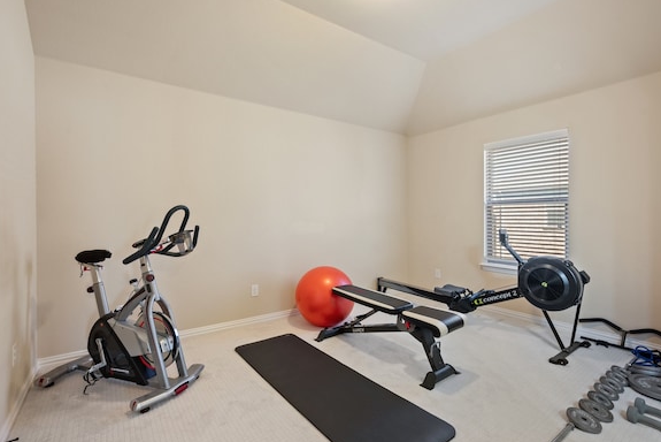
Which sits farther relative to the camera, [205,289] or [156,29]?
[205,289]

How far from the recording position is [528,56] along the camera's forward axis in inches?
123

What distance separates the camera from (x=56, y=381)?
235 cm

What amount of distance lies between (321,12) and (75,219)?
2756 millimetres

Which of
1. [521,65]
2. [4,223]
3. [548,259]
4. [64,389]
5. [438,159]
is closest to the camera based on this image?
[4,223]

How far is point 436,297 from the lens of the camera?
131 inches

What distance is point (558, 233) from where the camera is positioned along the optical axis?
11.0 ft

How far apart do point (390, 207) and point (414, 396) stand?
10.0 feet

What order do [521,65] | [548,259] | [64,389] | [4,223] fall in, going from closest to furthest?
[4,223] < [64,389] < [548,259] < [521,65]

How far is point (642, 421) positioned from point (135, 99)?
432 centimetres

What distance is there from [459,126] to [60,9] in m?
4.12

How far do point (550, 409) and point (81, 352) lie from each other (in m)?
3.52

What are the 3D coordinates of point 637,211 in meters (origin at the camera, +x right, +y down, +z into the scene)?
(2.73, -0.09, 2.83)

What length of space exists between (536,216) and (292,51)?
3144mm

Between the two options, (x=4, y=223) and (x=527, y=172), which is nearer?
(x=4, y=223)

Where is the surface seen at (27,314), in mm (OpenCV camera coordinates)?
(-2117, 655, 2291)

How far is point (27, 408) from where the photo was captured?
6.69 ft

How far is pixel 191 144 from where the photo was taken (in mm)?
3236

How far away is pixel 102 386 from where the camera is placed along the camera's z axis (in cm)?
231

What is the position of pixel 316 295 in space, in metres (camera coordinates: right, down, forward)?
(-0.13, 0.74, 3.20)

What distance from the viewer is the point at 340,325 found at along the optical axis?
3381mm

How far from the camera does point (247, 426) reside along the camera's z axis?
184 centimetres

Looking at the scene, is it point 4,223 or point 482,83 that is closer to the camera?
point 4,223
